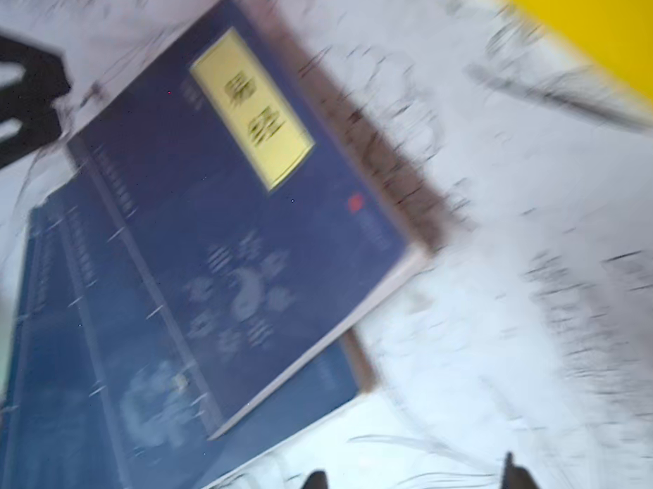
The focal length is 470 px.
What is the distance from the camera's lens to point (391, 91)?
26.0cm

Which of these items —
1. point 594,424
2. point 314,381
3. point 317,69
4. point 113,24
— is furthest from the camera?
point 113,24

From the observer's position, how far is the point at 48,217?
1.070 feet

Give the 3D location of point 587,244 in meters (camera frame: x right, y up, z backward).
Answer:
(0.120, 0.000, -0.201)

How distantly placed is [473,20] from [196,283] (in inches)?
7.68

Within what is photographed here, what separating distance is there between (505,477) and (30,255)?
30.5cm

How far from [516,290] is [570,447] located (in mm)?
67

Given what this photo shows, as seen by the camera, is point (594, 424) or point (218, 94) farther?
point (218, 94)

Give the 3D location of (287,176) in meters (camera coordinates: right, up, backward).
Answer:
(-0.017, 0.033, -0.249)

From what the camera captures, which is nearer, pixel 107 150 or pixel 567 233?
pixel 567 233

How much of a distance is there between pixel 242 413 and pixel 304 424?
0.096 feet

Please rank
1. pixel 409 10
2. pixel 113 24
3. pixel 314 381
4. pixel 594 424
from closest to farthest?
pixel 594 424 → pixel 314 381 → pixel 409 10 → pixel 113 24

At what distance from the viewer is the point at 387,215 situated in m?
0.210

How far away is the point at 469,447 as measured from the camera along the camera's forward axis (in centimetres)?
21.1

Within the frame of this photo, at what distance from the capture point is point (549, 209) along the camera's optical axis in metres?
0.211

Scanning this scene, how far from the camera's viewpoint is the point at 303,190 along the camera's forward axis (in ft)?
0.793

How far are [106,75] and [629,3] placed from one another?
33.3cm

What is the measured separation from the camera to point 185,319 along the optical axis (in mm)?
255

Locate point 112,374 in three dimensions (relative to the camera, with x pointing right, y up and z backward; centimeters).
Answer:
(-10.6, -6.2, -27.2)

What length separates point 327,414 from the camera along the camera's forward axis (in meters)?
0.228

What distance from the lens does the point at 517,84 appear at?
228 mm

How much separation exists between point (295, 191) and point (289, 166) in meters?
0.014

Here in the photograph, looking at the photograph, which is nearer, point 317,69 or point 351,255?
point 351,255
